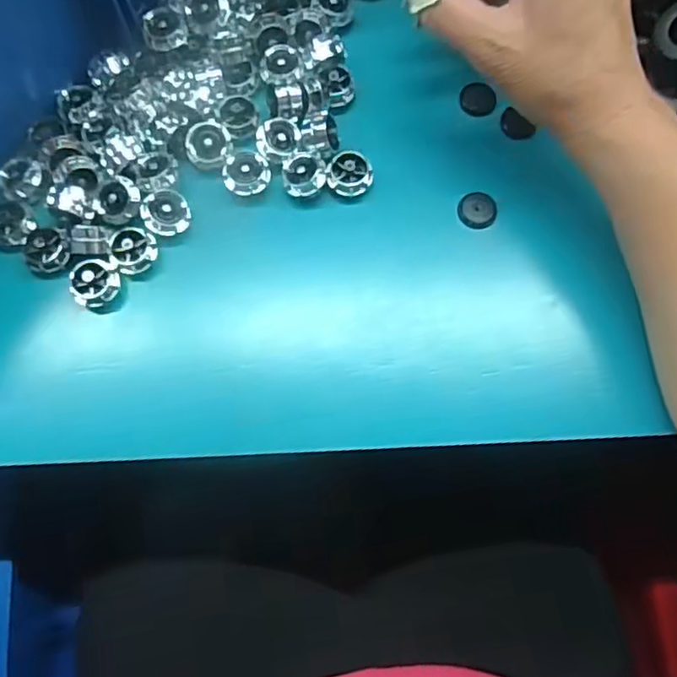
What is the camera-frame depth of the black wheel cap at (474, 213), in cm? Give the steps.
Edges: (456, 210), (497, 210)
Physical size parallel to the image plane ≈ 2.3 cm
Size in pixels = 497 - 456 = 41 px
Focal length ≈ 630 px
Depth = focal length · physical size / size in pixels = 630 · 2.3 / 41 = 35.3 cm
